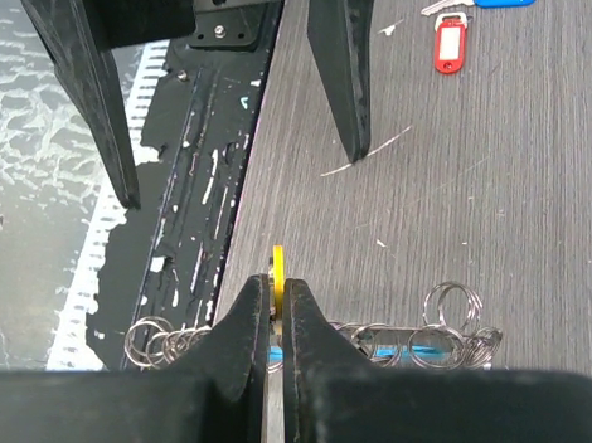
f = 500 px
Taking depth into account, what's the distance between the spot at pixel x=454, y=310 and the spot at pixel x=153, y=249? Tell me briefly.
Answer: Straight-line distance, the spot at pixel x=454, y=310 to the spot at pixel x=153, y=249: 9.2 inches.
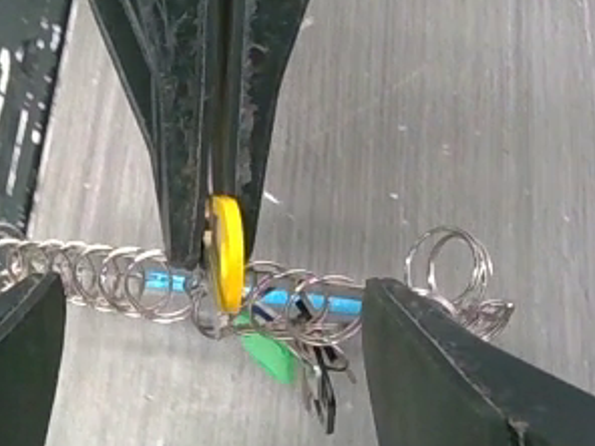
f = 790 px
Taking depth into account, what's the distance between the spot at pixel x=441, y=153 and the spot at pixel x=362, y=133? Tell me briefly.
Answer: Straight-line distance, the spot at pixel x=441, y=153 to the spot at pixel x=362, y=133: 1.5 inches.
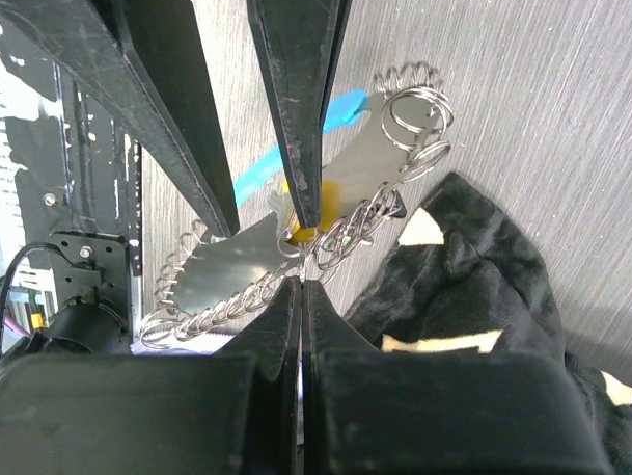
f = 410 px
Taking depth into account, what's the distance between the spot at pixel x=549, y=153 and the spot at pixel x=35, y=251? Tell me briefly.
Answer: Straight-line distance, the spot at pixel x=549, y=153 to the spot at pixel x=35, y=251: 18.8 inches.
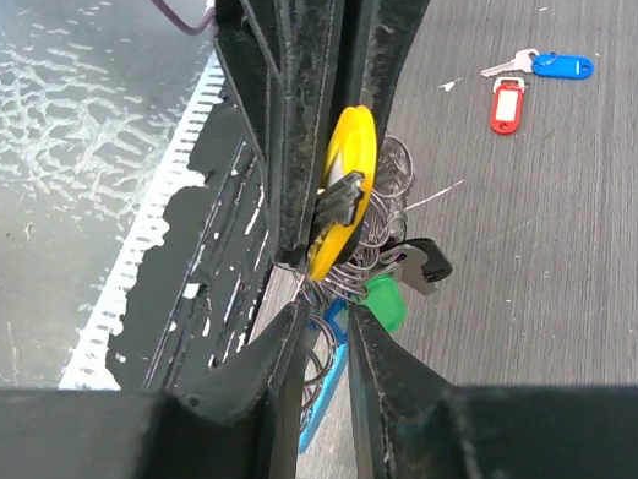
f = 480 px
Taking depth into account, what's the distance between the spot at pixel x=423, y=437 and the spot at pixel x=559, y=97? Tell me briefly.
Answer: Straight-line distance, the spot at pixel x=423, y=437 to the spot at pixel x=559, y=97: 16.4 inches.
